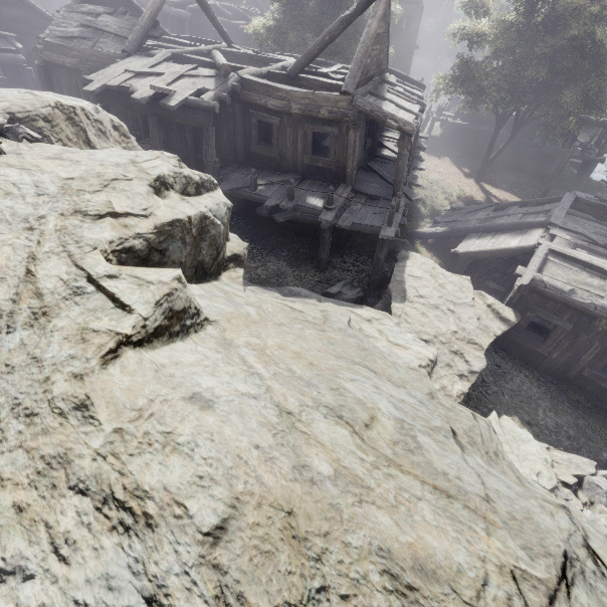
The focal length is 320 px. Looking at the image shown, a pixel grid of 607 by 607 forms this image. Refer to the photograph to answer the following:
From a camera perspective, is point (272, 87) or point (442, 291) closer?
point (442, 291)

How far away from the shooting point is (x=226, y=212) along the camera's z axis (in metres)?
5.24

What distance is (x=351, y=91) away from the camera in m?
11.4

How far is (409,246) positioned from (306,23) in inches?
785

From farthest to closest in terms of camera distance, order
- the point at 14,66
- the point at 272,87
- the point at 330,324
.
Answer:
the point at 14,66 > the point at 272,87 > the point at 330,324

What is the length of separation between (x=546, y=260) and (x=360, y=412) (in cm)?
1196

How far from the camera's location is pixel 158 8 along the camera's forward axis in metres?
13.9

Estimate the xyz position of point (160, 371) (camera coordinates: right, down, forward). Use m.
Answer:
(-1.01, 0.48, 2.27)

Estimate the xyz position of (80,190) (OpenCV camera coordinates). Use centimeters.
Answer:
(-263, -133, 390)

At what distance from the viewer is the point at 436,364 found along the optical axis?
8442 mm

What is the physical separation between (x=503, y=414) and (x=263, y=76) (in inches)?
627

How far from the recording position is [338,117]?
38.9ft

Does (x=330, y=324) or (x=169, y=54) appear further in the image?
(x=169, y=54)

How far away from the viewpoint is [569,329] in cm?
987

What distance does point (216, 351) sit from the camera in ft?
9.25

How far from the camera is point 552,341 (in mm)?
10371

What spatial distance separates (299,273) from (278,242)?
2.30 meters

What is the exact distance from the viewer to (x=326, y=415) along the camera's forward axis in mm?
2220

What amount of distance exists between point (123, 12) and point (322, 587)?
20760 millimetres

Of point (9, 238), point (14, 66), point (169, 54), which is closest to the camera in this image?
point (9, 238)

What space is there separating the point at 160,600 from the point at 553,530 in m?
2.15

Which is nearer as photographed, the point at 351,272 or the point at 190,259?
the point at 190,259

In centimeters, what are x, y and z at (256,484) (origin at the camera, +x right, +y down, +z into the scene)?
(-24, 93, 163)
